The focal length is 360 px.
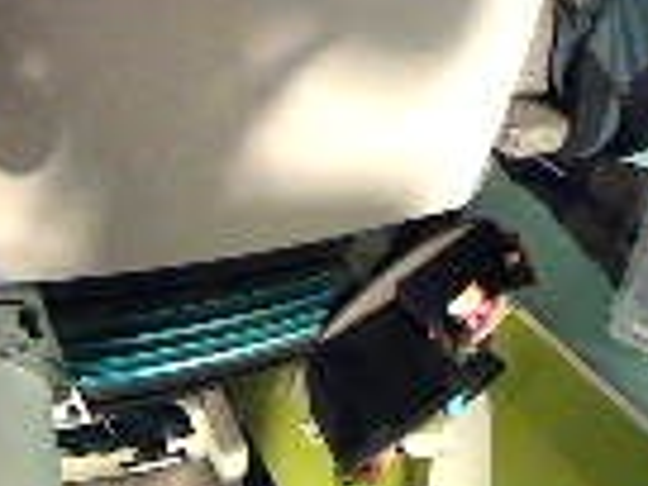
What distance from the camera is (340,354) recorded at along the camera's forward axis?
36.19 inches

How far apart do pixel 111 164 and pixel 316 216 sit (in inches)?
4.51

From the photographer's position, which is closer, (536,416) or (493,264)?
(493,264)

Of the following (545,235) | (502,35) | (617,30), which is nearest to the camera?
(502,35)

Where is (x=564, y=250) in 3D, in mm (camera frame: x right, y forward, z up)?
(1258, 1729, -103)

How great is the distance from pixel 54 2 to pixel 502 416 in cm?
250.3

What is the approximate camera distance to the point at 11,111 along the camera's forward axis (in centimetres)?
9.0

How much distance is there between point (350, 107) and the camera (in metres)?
0.166

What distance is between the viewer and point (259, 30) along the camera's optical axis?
11.8 centimetres

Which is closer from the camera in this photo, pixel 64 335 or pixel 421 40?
pixel 421 40

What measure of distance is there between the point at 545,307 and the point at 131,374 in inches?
83.46

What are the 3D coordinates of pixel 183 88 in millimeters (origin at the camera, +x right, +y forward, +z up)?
(-52, 118, 55)

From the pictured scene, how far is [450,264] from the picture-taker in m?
0.967

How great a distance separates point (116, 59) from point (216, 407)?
46.09 inches

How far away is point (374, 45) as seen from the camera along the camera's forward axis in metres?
0.149

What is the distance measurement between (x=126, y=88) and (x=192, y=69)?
0.026 metres

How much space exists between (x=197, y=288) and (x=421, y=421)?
2.289 feet

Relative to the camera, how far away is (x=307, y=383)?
38.13 inches

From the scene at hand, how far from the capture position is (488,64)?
7.99 inches

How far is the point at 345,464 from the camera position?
75.0 centimetres

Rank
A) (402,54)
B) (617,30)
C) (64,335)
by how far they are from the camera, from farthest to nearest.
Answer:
(617,30) > (64,335) > (402,54)

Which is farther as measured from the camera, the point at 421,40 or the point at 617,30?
the point at 617,30

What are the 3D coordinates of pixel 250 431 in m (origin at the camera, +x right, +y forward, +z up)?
(-0.362, 1.824, -1.001)
